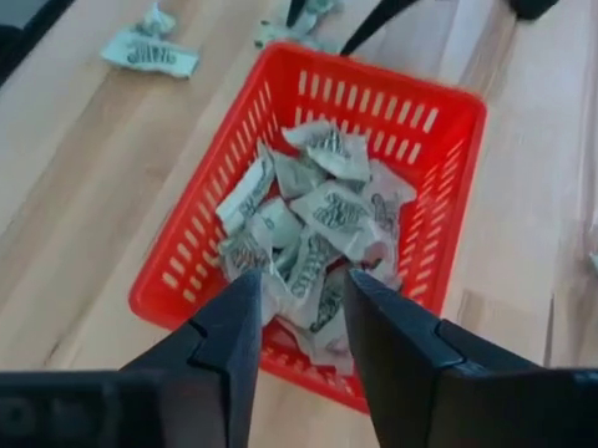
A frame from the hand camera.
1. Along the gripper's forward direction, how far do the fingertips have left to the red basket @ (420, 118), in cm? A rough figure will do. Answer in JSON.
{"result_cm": 12}
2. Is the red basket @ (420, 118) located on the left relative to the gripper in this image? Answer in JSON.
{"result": false}
